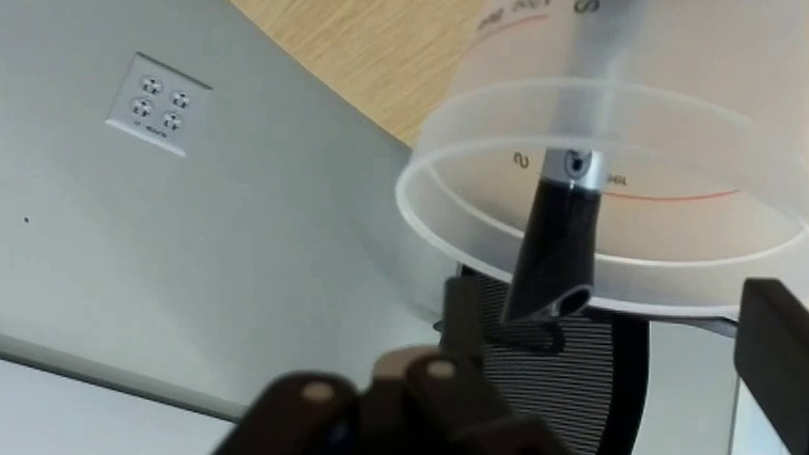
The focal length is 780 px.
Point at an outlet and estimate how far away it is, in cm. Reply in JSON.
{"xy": [161, 103], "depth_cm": 118.5}
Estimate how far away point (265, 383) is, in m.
1.220
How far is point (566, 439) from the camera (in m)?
0.996
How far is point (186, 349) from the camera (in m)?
1.159
